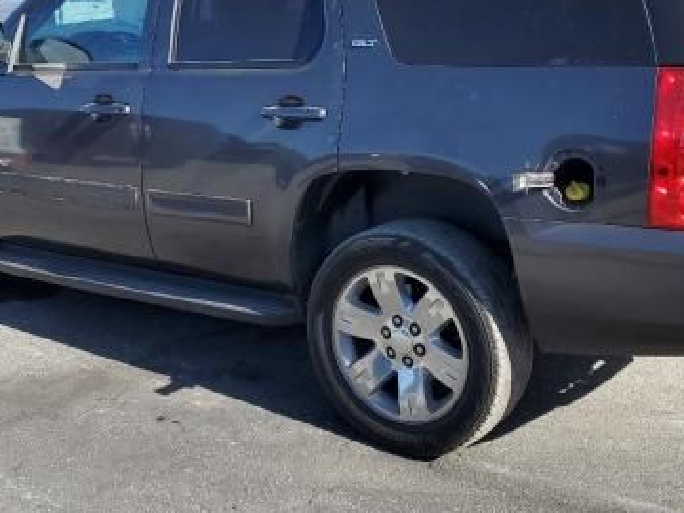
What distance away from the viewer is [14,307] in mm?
5330

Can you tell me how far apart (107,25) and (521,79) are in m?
2.11

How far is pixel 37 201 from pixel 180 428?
4.71 ft

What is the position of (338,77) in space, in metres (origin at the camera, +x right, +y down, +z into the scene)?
(-0.01, -0.64, 3.56)

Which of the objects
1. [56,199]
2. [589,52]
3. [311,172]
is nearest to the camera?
[589,52]

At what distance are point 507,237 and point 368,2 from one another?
99 centimetres

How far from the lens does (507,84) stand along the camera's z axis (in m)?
3.17

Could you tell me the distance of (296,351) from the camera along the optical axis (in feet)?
15.2

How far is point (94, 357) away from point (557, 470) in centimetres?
219

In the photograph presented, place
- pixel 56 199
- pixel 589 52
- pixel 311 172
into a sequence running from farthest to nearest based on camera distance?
pixel 56 199 > pixel 311 172 > pixel 589 52

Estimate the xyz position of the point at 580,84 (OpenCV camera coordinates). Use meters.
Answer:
(0.73, -0.52, 3.04)

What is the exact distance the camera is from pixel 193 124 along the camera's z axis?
3947mm

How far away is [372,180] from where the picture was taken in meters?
3.74

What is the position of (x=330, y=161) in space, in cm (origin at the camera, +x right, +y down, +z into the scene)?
(-4, -34, 356)

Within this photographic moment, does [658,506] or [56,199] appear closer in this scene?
[658,506]

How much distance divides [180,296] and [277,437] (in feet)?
2.53

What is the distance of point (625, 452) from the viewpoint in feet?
11.7

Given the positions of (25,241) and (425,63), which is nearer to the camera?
(425,63)

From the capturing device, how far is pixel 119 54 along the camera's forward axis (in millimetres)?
4328

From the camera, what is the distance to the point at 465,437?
3431 millimetres

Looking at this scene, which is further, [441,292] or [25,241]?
[25,241]

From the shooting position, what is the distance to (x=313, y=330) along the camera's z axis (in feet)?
12.2

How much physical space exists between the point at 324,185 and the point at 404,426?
91 cm
